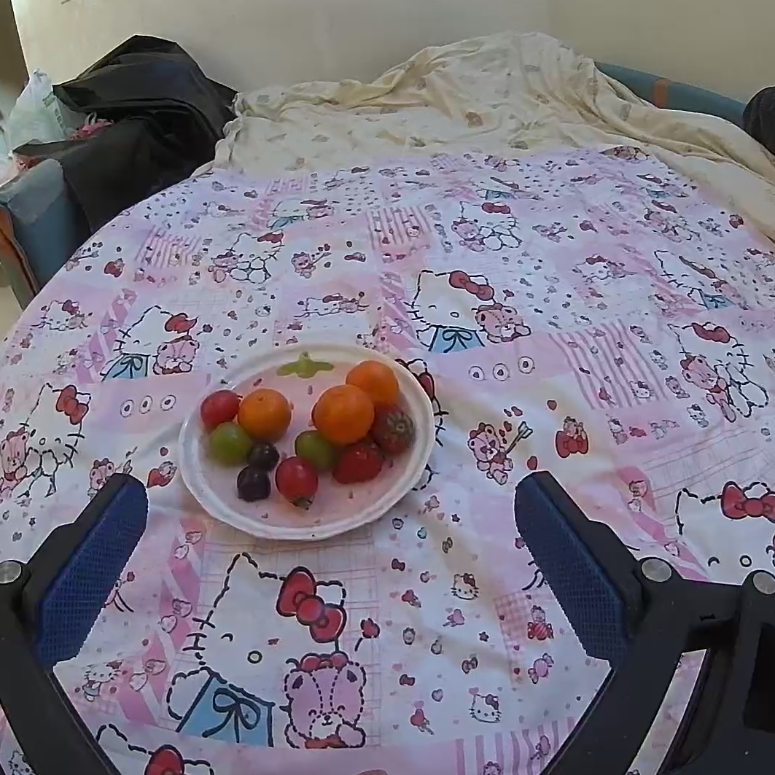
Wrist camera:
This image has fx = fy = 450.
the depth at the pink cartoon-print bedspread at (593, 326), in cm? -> roughly 37.4 cm
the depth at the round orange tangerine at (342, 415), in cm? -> roughly 31.1 cm
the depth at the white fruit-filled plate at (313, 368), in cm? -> roughly 41.0 cm
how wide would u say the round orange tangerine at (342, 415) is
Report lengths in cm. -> roughly 4.2 cm
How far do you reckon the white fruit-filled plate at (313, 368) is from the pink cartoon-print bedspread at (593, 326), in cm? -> roughly 27.0 cm
